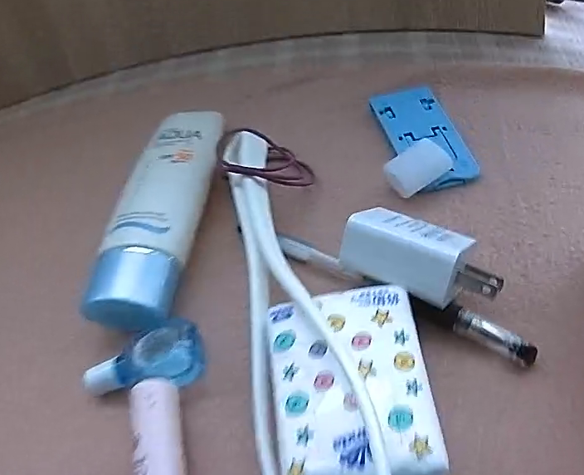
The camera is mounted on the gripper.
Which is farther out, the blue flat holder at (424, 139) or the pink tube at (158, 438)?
The blue flat holder.
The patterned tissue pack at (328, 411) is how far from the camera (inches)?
5.9 inches.
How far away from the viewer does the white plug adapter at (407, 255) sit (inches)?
7.2 inches.
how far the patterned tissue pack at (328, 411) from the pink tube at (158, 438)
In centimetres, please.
6.5 centimetres.
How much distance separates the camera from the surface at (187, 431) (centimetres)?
18.6 centimetres.
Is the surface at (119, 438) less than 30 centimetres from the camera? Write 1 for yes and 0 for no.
1
